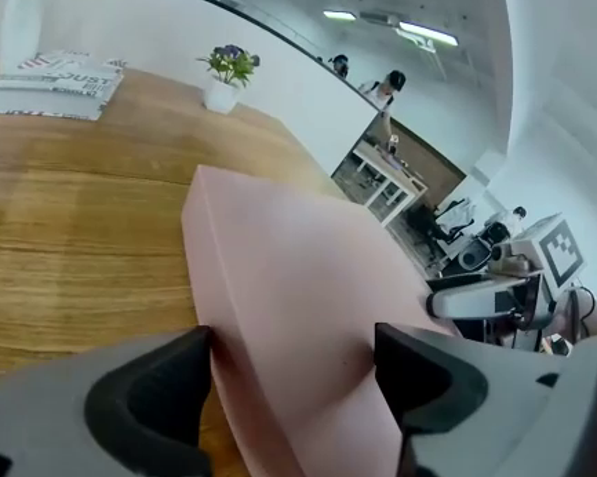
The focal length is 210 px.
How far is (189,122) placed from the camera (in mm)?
300

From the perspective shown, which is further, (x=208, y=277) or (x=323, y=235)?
(x=323, y=235)

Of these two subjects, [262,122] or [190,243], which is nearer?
[190,243]

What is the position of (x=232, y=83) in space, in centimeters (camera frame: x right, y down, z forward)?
(-13.9, -32.8, 35.9)

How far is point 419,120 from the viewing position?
3573 millimetres

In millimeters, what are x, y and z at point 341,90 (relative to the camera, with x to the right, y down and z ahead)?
(164, -548, 656)

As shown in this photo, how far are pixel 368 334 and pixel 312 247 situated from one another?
61mm

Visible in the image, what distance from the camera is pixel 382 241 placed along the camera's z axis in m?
0.181

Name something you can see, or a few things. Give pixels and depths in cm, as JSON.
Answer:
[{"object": "small potted plant", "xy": [226, 69], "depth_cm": 33.5}, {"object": "box", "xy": [306, 303], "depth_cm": 10.4}]

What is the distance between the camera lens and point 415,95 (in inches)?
138.65

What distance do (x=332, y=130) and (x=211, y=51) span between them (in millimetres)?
549

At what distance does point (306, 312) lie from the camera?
0.102 m

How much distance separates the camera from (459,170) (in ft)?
10.492

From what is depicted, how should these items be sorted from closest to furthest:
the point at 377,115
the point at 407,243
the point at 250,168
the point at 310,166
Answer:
the point at 250,168 < the point at 310,166 < the point at 377,115 < the point at 407,243

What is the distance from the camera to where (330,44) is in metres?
4.148

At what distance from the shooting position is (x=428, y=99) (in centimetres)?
338.2

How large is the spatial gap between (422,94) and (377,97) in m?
2.809

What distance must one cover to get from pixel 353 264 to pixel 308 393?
0.272 feet
